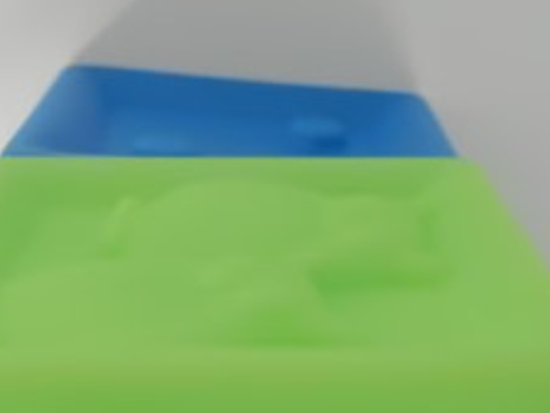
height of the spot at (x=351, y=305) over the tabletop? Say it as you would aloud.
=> Eighty-eight millimetres
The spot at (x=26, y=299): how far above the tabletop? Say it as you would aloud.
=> Eighty-nine millimetres
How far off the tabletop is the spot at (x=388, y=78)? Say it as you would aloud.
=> Zero millimetres
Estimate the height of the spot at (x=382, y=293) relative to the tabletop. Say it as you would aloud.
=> Eighty-four millimetres
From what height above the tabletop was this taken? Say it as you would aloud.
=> One hundred seventy-eight millimetres
